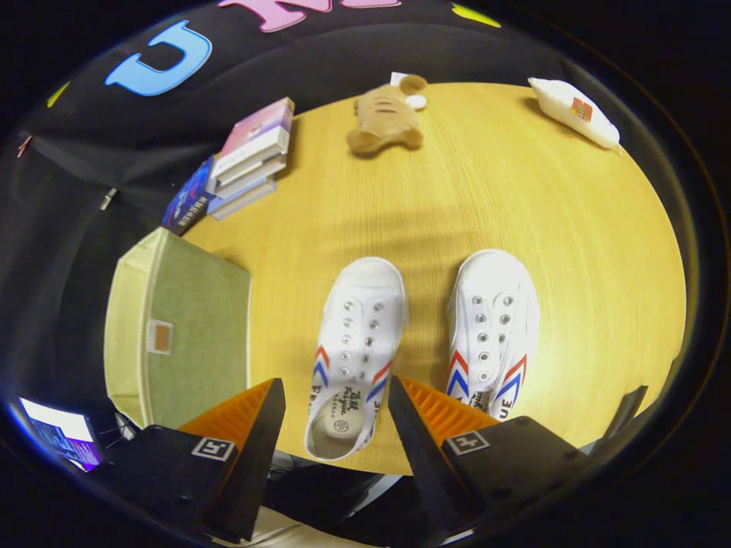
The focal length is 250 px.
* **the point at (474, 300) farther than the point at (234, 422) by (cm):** 13.1
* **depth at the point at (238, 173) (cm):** 38.3
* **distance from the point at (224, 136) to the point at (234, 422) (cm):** 98.4
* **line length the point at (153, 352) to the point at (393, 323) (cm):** 25.9
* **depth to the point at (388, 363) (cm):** 22.4
